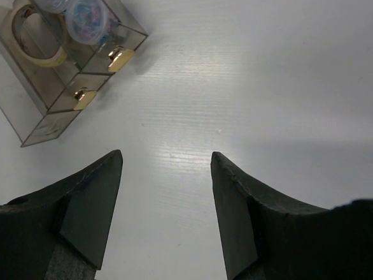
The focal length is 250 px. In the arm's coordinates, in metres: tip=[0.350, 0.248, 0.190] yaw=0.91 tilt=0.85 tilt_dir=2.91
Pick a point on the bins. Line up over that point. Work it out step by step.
Bins: pixel (42, 133)
Spot straight below the gripper: (233, 125)
Error right in the picture ≈ -0.267 m
Error up in the picture ≈ -0.018 m
Picture right, in the arm's axes = (cos(yaw), sin(yaw)) = (cos(0.91), sin(0.91)) = (0.614, 0.790)
Picture up, in the arm's axes = (-sin(yaw), cos(yaw)) = (-0.790, 0.614)
Move = error right × picture right + error up × picture up = -0.267 × (0.614, 0.790) + (-0.018) × (-0.790, 0.614) = (-0.150, -0.222) m
New position = tip + move = (0.350, 0.248) + (-0.150, -0.222) = (0.200, 0.026) m
Distance to move = √((-0.150)² + (-0.222)²) = 0.268 m
Lined up to begin with (within 0.02 m)? 0.268 ≥ 0.02, so no
